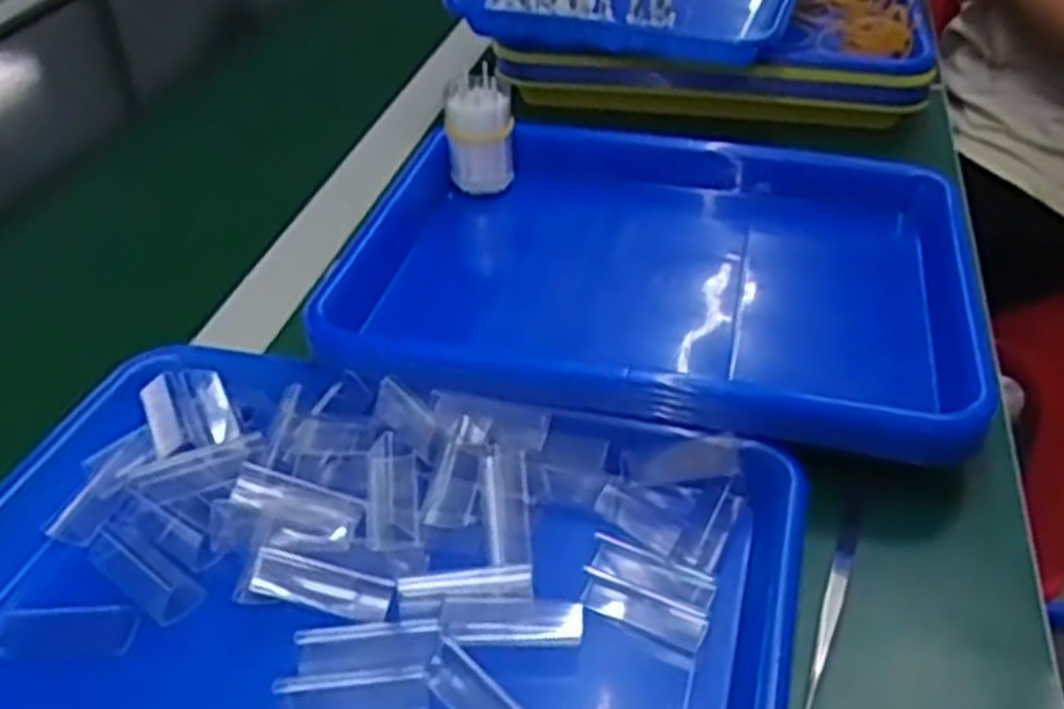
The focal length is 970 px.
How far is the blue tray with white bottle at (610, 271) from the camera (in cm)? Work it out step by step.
Edge pixels: (311, 296), (997, 407)
Actual size ≈ 39.6 cm
Size in the image = √((997 - 311)² + (407 - 296)²) = 695 px
Depth = focal length · actual size / size in the image = 970 · 39.6 / 695 = 55.3 cm
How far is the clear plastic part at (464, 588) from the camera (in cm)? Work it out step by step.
Edge pixels: (396, 599), (533, 582)
Actual size ≈ 5.5 cm
Size in the image = √((533 - 396)² + (599 - 582)²) = 138 px
Depth = focal length · actual size / size in the image = 970 · 5.5 / 138 = 38.7 cm
